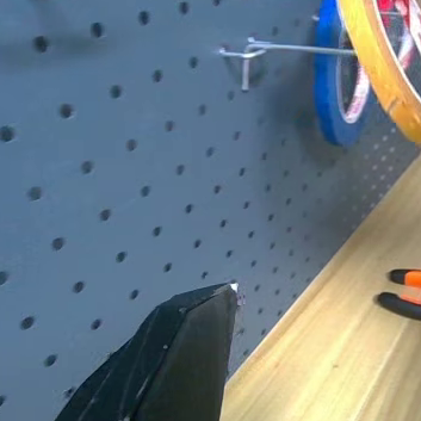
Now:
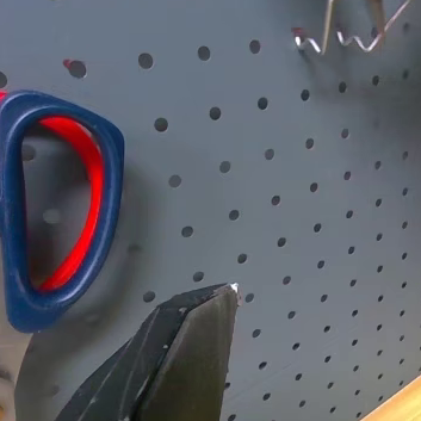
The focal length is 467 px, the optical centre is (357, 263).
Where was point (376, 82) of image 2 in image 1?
[98, 33]
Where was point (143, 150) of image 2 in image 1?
out of view
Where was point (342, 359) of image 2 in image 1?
hidden
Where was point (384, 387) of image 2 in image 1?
hidden
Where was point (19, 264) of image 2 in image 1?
out of view
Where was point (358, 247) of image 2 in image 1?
[130, 250]
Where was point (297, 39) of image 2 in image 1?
out of view
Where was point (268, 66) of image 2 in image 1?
out of view
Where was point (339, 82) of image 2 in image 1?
[35, 37]
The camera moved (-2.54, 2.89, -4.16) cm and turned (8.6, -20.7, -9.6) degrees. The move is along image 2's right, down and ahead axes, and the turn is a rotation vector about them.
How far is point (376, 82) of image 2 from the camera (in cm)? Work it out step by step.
In image 1: (98, 33)
Lens distortion: too large to triangulate
Estimated depth ≈ 25.5 cm
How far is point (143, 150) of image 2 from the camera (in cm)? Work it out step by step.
In image 1: out of view, so can't triangulate
Estimated depth ≈ 18.8 cm
